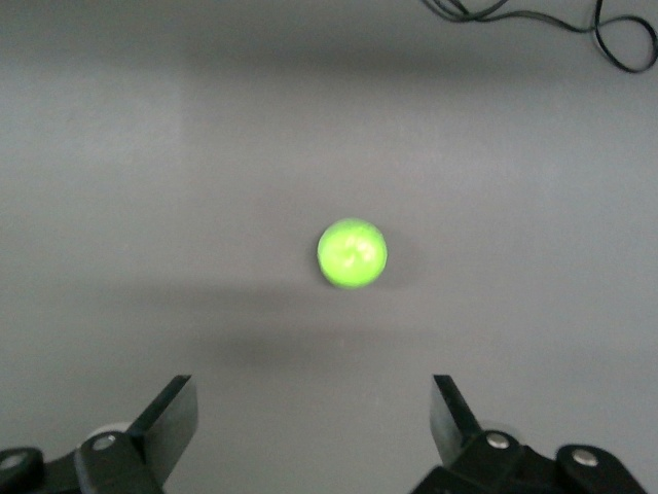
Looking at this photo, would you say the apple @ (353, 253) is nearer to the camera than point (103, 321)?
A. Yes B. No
A
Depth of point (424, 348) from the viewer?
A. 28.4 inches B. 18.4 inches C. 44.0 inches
B
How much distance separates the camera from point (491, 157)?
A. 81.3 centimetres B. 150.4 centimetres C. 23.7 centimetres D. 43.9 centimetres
D
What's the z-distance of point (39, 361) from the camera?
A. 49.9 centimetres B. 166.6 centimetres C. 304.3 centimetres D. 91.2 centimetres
A
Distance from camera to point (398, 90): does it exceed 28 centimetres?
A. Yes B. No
A
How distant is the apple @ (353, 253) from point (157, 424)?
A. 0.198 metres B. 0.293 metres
B
